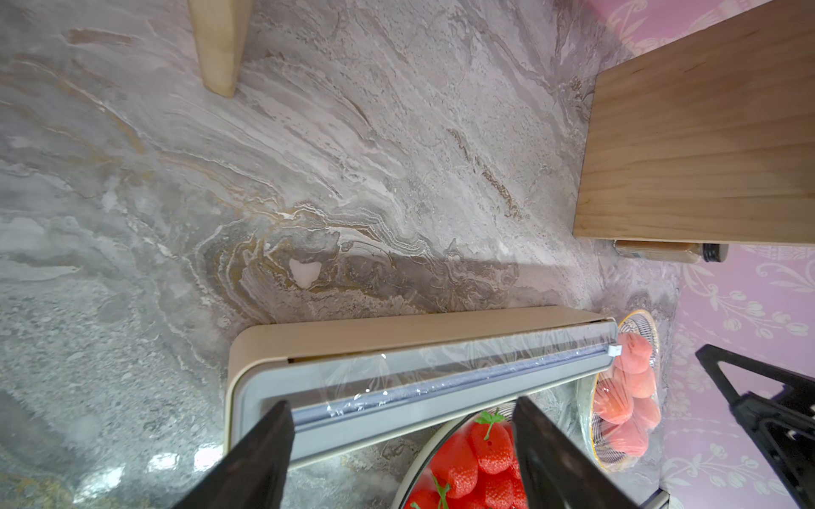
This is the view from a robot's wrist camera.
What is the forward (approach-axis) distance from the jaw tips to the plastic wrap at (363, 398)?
1.6 inches

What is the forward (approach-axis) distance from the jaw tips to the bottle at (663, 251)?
10.5 inches

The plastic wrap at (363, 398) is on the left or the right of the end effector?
left

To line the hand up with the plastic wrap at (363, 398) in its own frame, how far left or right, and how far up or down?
0.9 inches to the left, then 1.8 inches down

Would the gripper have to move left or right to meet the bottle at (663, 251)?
right

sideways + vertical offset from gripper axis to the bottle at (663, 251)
13.2 inches to the right, then 3.2 inches down

